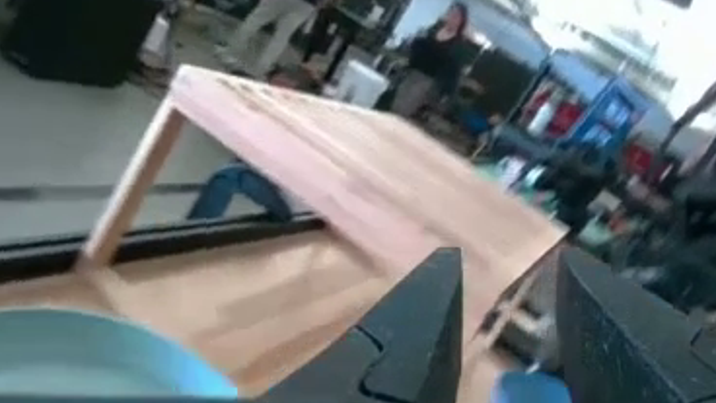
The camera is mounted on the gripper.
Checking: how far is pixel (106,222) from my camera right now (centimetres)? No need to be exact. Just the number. 47
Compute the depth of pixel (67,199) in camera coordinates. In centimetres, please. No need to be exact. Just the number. 249
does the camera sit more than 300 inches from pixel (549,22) no
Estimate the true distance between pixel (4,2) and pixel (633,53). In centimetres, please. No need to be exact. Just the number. 403
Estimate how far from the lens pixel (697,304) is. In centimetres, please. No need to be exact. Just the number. 54
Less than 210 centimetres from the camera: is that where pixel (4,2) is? no
